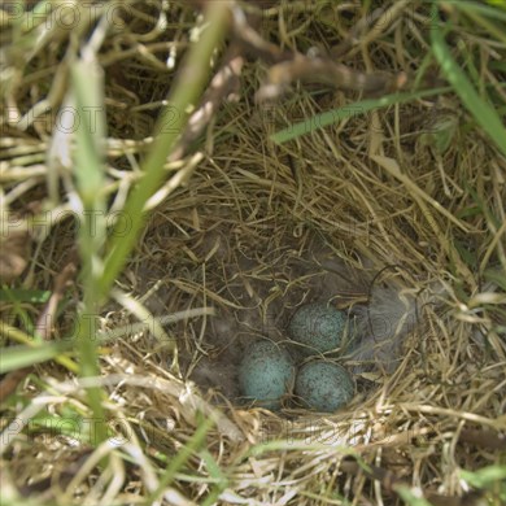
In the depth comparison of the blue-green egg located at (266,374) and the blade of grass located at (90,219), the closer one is the blade of grass.
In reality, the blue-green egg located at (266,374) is 17 mm wide.
